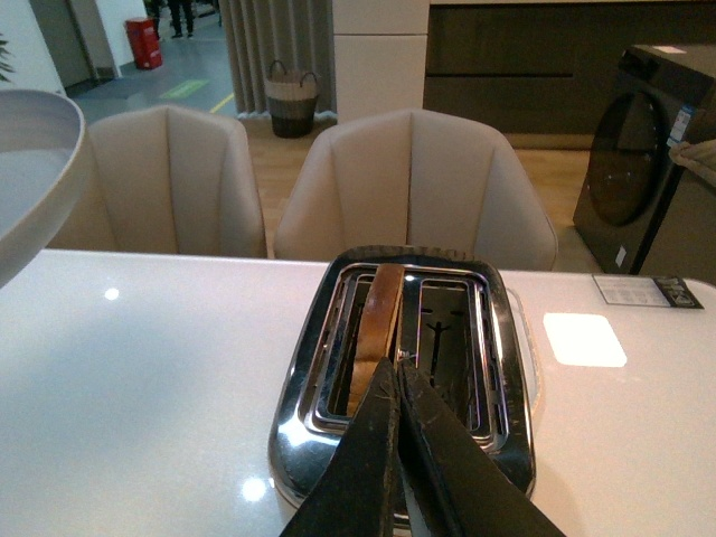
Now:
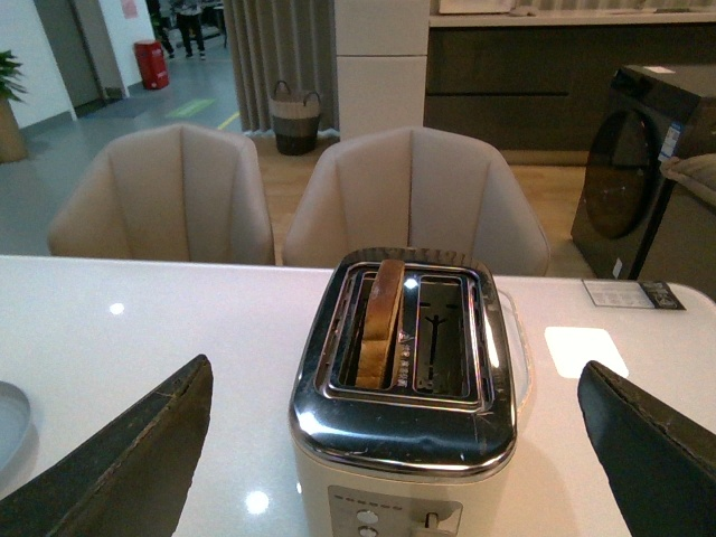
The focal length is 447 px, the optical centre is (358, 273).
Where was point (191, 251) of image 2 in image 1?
[179, 240]
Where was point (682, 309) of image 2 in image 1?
[700, 308]
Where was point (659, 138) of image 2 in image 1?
[668, 121]
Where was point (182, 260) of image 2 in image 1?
[170, 250]
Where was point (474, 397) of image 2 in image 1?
[485, 430]
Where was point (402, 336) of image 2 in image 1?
[400, 353]
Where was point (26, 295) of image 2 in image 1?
out of view
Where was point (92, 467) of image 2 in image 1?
on the gripper
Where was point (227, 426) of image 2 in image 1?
[210, 438]
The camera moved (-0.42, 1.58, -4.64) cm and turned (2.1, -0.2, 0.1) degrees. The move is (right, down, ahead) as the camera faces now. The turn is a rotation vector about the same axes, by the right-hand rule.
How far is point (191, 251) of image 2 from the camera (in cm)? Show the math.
In image 1: (179, 240)
Lens distortion: small
Without the rotation = (179, 240) rotated by (-2.1, 0.2, -0.1) degrees = (181, 257)
Shift in x = 181 - 191 = -10 px
Pixels from centre = 181 - 358 = -177 px
Depth = (focal length * move right - pixels from centre * move ahead) / shift = (447 * (-0.42) - (-177) * (-4.64)) / (-10) = (-187.74 - 821.28) / (-10) = -1009.02 / (-10) = 100.9 cm
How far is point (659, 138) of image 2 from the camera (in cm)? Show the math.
In image 1: (668, 121)
Lens distortion: small
Without the rotation = (668, 121) rotated by (-2.1, 0.2, -0.1) degrees = (666, 138)
Shift in x = 666 - 659 = 7 px, too small to triangulate
Depth by eye ~ 162.6 cm
